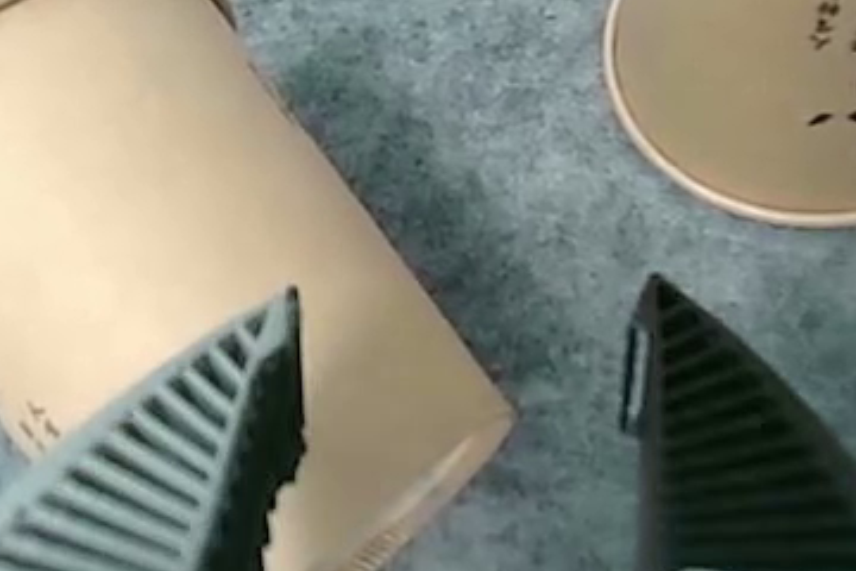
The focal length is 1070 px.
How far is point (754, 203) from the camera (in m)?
0.206
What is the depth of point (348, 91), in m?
0.235
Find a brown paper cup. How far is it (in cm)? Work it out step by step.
Location: (72, 177)
Edges: (11, 437), (309, 143)
Apparent size = √((309 − 11)² + (437 − 143)²) = 419 px
True size ≈ 6.3 cm
Depth = focal length × true size ÷ apparent size = 1070 × 6.3 ÷ 419 = 16.1 cm
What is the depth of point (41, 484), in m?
0.094
